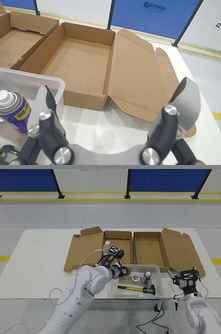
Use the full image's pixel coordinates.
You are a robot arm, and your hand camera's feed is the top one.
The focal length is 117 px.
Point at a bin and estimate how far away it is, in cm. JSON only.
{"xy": [15, 75], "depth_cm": 22.3}
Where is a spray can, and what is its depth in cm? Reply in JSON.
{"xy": [15, 111], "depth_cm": 17.3}
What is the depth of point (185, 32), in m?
2.253
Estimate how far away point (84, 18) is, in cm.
231.2
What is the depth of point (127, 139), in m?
0.263
